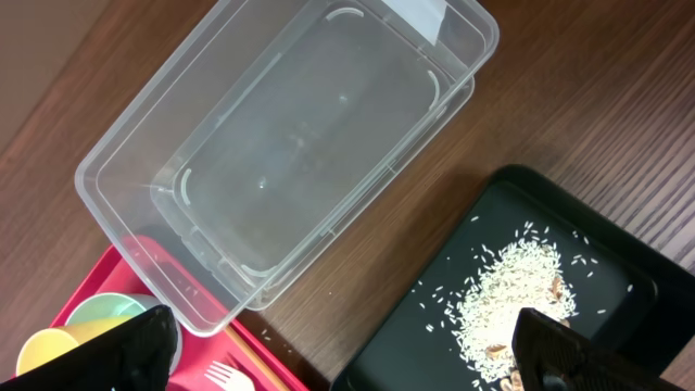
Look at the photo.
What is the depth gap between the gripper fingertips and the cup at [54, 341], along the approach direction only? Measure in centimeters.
14.8

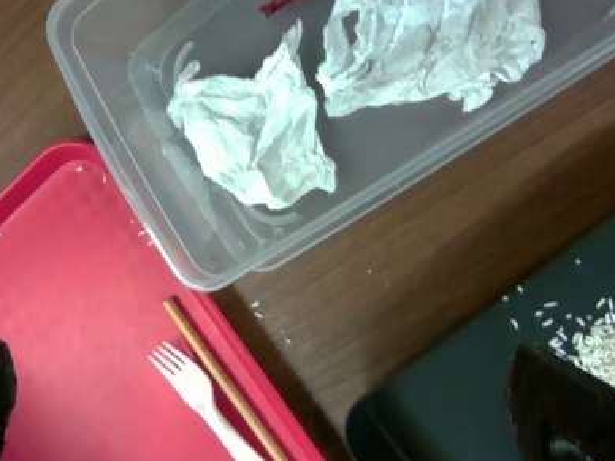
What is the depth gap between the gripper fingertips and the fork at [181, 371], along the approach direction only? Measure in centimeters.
20.3

